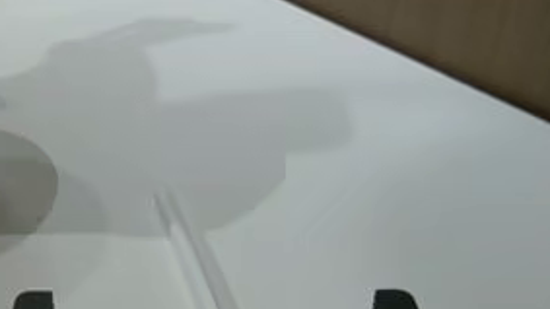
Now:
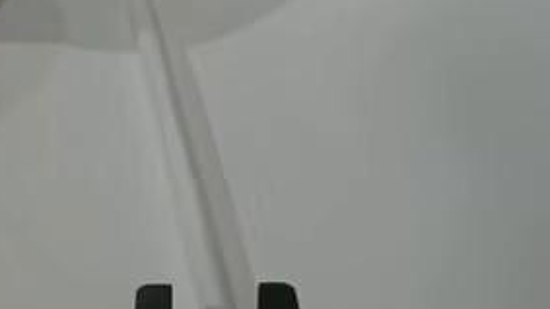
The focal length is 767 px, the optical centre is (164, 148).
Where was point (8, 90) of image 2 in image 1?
[71, 274]
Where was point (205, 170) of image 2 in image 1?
out of view
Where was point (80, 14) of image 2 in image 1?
[117, 206]
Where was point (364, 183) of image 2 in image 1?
out of view
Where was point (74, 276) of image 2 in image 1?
out of view
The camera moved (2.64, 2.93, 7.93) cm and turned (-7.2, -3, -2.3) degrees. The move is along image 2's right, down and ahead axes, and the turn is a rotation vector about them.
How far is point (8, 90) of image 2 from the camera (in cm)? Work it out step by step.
Match in image 1: (71, 274)
Lens distortion: small
Without the rotation = (71, 274) rotated by (7.2, 3, 2.3) degrees = (109, 173)
Disparity in x = 109 - 8 = 101 px
Pixels from centre = 109 - 164 = -55 px
Depth = (focal length * move right - pixels from centre * move ahead) / disparity = (767 * 2.64 - (-55) * 7.93) / 101 = (2024.88 - (-436.15)) / 101 = 2461.03 / 101 = 24.4 cm
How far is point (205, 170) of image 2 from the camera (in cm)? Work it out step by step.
Match in image 1: out of view, so can't triangulate
Depth by eye: about 21.8 cm
